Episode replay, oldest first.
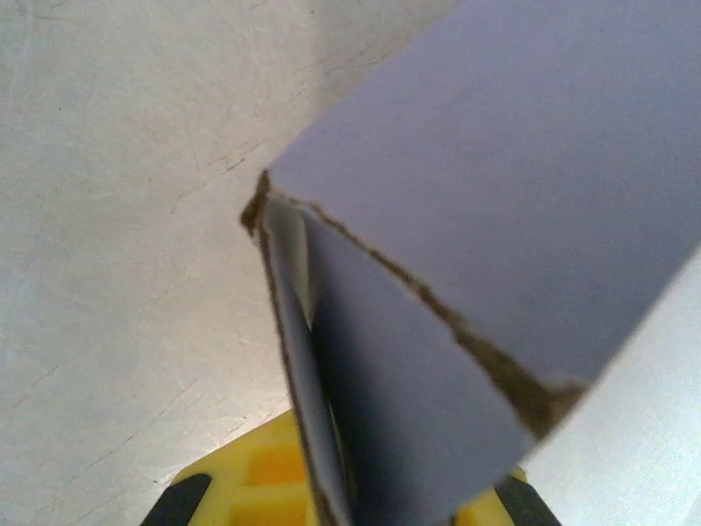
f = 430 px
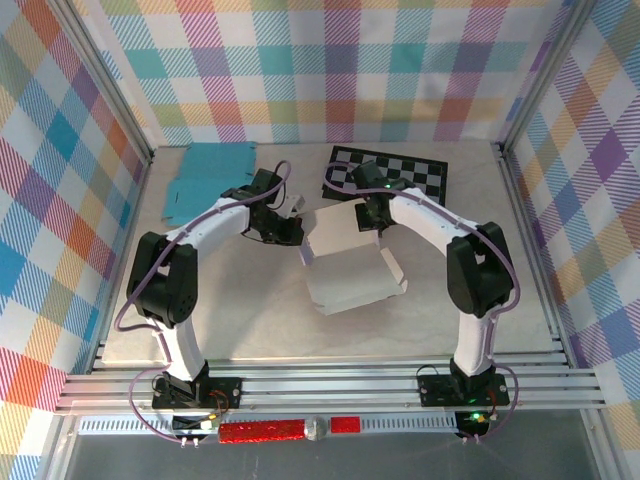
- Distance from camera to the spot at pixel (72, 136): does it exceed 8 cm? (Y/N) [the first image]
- Y.
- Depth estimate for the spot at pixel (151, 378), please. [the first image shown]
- 14.9 cm.
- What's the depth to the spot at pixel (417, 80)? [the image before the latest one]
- 12.9 cm.
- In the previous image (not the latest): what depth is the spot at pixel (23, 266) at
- 12.8 cm.
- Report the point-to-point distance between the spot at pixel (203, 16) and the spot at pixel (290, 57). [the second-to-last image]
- 3.2 cm.
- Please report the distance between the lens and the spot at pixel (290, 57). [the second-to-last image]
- 15.7 cm.
